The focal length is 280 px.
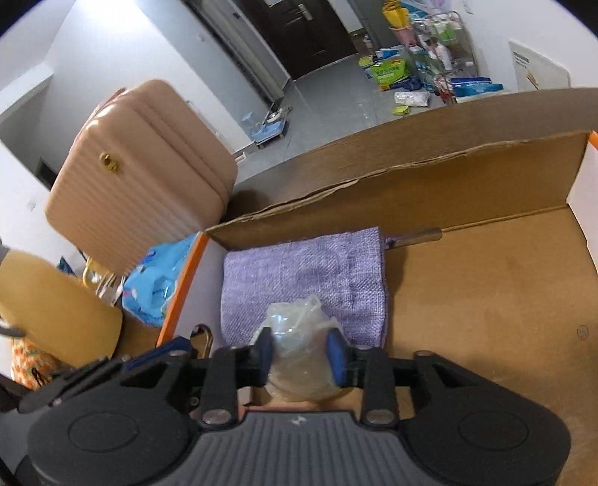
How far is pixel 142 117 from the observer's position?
0.784ft

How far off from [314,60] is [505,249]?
435.2 centimetres

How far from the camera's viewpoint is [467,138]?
224 mm

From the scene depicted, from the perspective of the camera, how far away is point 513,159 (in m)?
0.123

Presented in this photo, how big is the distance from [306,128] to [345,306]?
2.395 meters

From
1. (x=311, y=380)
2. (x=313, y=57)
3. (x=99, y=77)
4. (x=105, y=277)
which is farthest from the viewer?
(x=313, y=57)

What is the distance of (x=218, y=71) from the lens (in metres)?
2.090

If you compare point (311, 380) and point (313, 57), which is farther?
point (313, 57)

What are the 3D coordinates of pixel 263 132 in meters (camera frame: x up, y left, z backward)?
(1.302, 0.347, -2.394)

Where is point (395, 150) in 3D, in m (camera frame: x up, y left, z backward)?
(0.129, -0.103, -0.269)

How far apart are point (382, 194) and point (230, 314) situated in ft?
0.455

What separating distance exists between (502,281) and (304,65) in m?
4.404

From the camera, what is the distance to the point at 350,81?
243.8 cm

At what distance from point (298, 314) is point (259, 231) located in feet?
0.335

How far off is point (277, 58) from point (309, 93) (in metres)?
1.265

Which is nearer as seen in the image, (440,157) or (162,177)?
(440,157)

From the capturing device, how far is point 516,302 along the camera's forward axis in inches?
5.15

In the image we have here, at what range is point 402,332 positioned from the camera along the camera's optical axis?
165mm

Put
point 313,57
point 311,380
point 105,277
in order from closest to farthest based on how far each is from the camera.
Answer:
1. point 311,380
2. point 105,277
3. point 313,57

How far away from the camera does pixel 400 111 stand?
1.594 m

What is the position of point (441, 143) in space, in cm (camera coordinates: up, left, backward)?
(13.1, -14.6, -23.9)

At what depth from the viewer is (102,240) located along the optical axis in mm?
352
